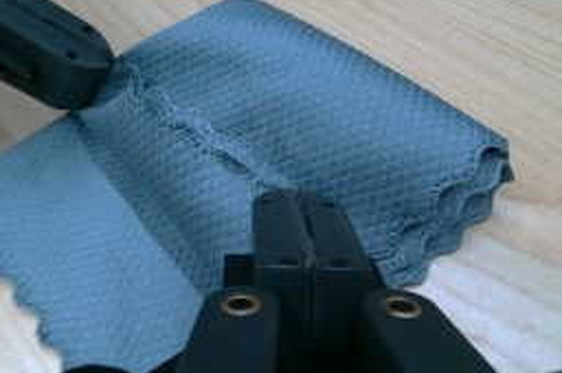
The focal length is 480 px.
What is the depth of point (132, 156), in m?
0.135
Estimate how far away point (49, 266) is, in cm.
12.7
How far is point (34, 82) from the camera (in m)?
0.145
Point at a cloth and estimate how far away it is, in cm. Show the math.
Location: (246, 108)
Opposite edges: (39, 326), (401, 77)
Size in pixels = sqrt((401 - 39)^2 + (326 - 77)^2) = 439 px
Physical size ≈ 11.3 cm
Distance = focal length * physical size / size in pixels = 480 * 11.3 / 439 = 12.4 cm
